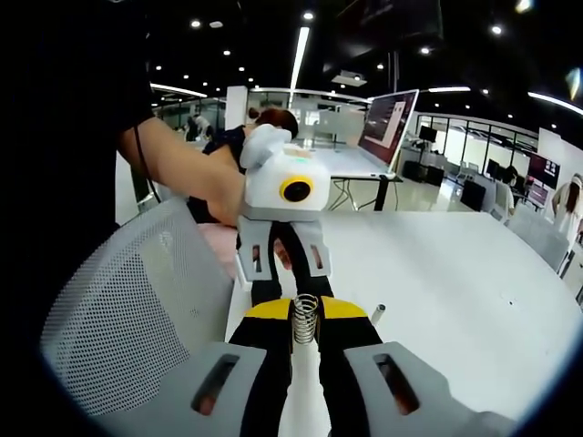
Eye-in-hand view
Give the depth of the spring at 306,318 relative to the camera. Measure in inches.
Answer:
Approximately 4.4 in.
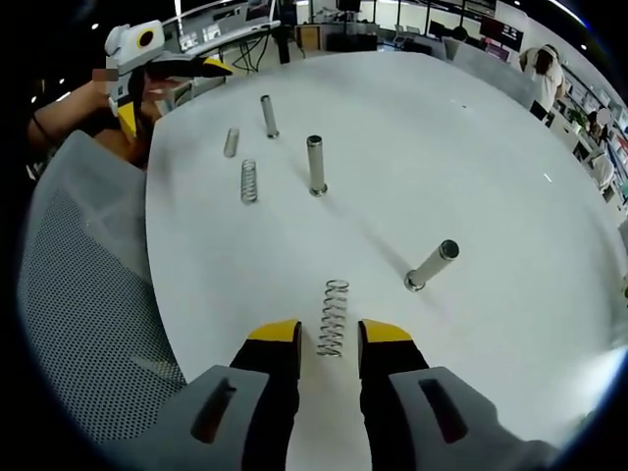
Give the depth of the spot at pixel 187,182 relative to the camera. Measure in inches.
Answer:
Approximately 8.3 in.
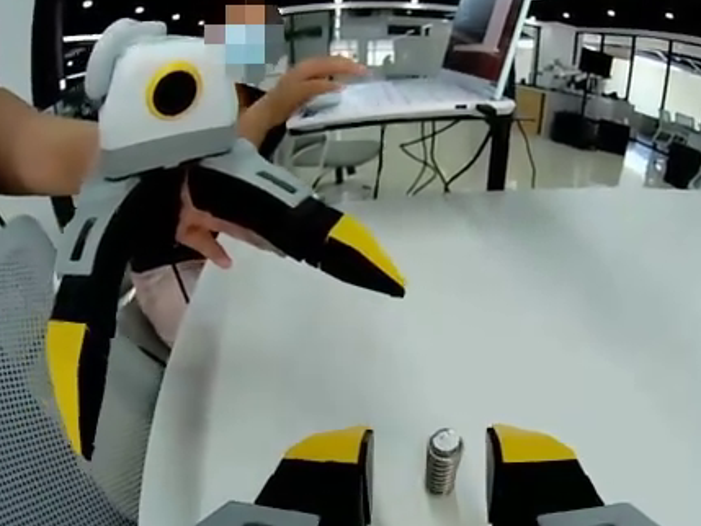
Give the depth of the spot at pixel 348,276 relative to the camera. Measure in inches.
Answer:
Approximately 6.9 in.
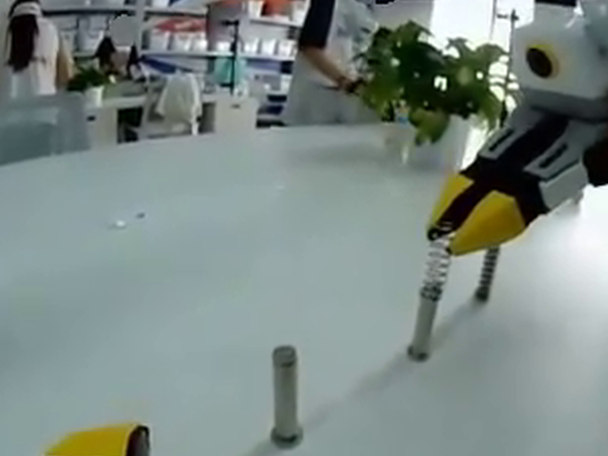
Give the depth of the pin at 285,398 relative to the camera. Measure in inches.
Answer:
Approximately 7.8 in.
